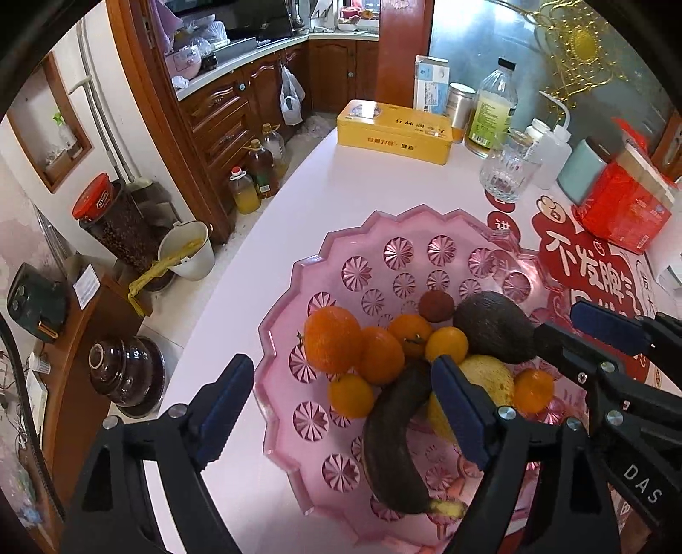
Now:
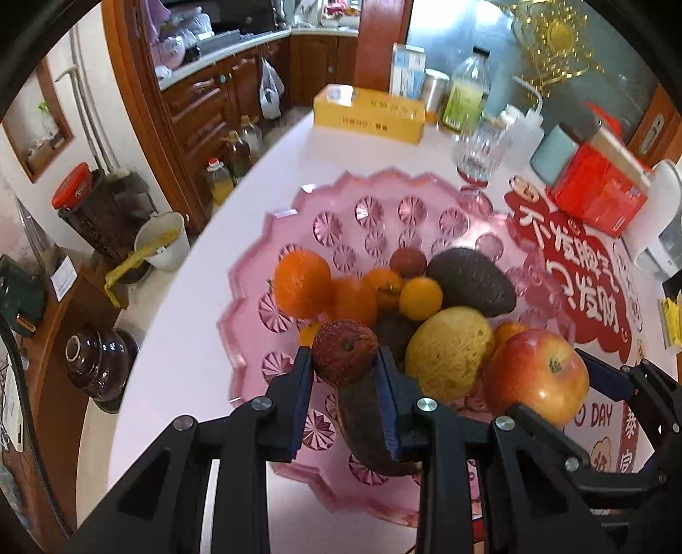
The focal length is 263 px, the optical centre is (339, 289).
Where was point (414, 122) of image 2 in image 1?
[440, 142]
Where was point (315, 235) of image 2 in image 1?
[343, 281]
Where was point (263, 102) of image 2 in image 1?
[284, 108]
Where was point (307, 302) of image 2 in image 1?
[338, 360]
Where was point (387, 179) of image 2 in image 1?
[417, 217]
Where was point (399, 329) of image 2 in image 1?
[423, 380]
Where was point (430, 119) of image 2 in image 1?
[456, 135]
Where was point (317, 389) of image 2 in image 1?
[345, 433]
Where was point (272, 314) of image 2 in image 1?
[302, 366]
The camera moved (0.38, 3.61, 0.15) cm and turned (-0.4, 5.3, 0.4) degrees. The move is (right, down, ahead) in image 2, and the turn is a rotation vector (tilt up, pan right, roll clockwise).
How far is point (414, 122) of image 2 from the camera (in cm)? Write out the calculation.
In image 1: (440, 142)
Lens distortion: too large to triangulate
Depth ≈ 33.8 cm
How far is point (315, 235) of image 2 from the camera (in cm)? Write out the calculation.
In image 1: (343, 281)
Lens distortion: small
With the camera's turn undone = (343, 281) rotated by (0.4, -5.3, -0.4) degrees = (319, 279)
Disparity in y = 279 - 235 = 44 px
Pixels from centre = 279 - 289 = -10 px
Depth = (focal length · move down - pixels from centre · move ahead) / disparity = (263 · 3.61 - (-10) · 0.15) / 44 = (949.43 - (-1.5)) / 44 = 950.93 / 44 = 21.6 cm
